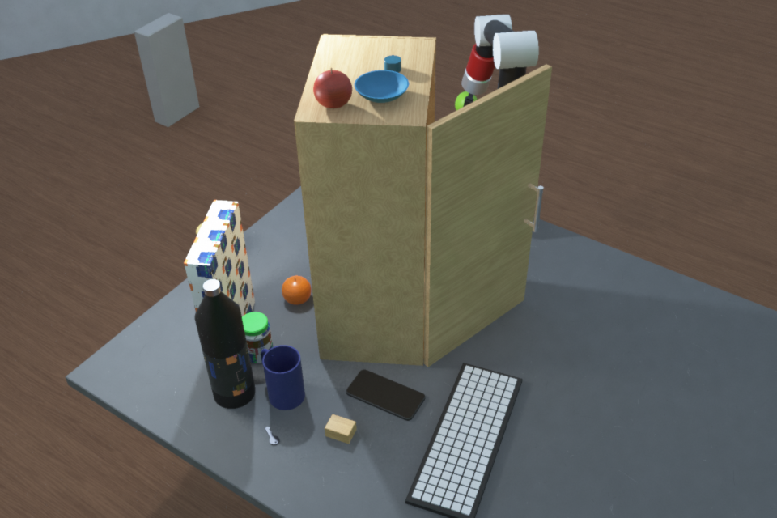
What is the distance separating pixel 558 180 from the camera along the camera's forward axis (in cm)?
360.2

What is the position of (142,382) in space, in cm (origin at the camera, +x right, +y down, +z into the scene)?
(-52.3, 26.2, 184.7)

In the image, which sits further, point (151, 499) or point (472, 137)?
point (151, 499)

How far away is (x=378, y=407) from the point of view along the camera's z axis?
1.779 metres

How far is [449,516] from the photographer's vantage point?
1.589m

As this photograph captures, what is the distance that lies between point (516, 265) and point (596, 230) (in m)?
1.559

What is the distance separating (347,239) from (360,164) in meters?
0.177

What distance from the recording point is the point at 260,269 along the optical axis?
6.904 feet

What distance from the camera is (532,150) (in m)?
1.701

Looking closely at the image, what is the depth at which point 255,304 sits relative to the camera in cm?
201.4

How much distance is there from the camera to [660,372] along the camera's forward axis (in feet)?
6.036

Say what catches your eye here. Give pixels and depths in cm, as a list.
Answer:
- jar (256, 335): 182.1 cm
- bowl (381, 86): 155.2 cm

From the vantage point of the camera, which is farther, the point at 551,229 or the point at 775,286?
the point at 775,286

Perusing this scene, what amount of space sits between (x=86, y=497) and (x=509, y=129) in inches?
67.06

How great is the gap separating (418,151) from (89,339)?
1.894m

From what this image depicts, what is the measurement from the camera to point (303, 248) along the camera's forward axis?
2156 millimetres

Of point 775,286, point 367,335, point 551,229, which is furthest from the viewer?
point 775,286

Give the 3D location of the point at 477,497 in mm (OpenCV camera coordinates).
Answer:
(165, 441, 1609)
